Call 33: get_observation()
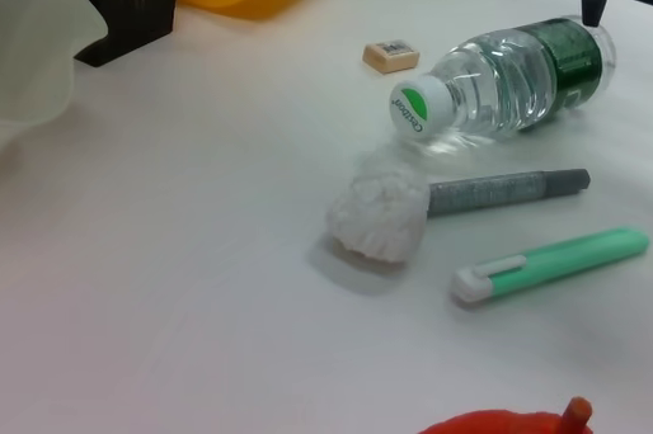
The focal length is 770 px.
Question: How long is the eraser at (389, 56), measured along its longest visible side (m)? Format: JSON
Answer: {"answer_m": 0.037}

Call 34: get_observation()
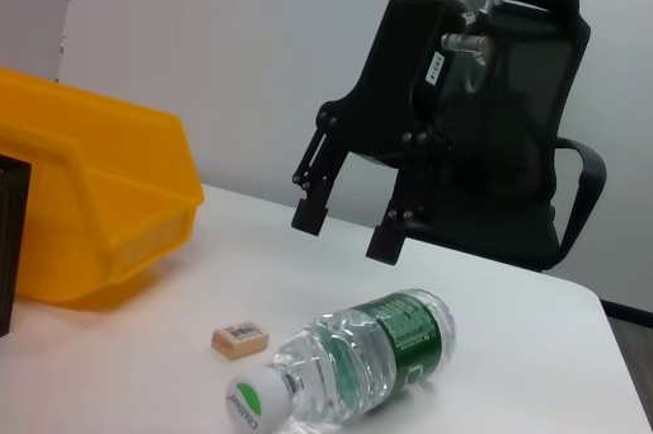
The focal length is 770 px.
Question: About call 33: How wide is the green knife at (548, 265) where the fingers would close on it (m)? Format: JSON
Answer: {"answer_m": 0.015}

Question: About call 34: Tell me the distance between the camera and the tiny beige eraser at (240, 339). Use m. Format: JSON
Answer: {"answer_m": 0.503}

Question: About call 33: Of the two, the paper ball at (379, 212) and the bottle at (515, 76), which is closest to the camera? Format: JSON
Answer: {"answer": "paper ball"}

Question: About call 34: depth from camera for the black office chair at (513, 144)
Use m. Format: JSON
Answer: {"answer_m": 2.218}

